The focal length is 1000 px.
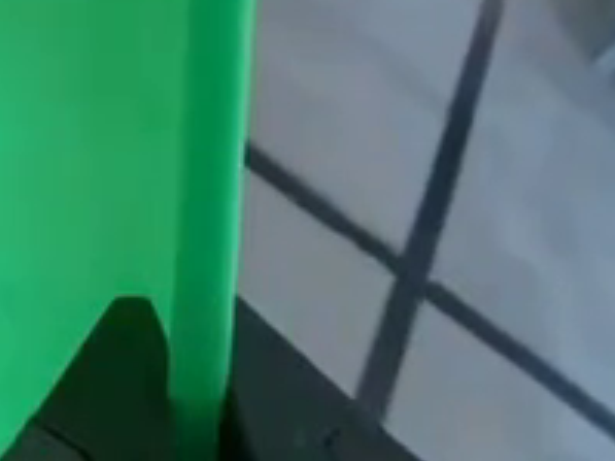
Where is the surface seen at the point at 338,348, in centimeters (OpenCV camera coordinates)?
(4.9, 22.3, 200.3)

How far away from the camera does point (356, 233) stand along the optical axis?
7.306ft

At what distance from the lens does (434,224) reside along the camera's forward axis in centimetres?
240.5

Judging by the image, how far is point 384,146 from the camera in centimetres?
247.2

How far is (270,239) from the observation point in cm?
205.7

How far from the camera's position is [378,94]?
2.577 m

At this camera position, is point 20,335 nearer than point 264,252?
Yes

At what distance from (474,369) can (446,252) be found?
29.2 cm

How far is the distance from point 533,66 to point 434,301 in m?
1.144

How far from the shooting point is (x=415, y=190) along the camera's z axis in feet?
7.995

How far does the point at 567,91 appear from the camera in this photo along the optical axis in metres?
3.145

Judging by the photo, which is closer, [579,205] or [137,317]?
[137,317]

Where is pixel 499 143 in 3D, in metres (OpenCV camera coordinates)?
(0.474, -0.228, 2.764)

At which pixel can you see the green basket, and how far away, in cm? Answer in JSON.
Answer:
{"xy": [205, 276], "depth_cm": 7.9}

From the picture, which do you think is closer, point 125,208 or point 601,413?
point 125,208

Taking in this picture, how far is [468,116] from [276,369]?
2.721 metres

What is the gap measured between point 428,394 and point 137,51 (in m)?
1.979

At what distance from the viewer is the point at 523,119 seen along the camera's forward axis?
2911 millimetres
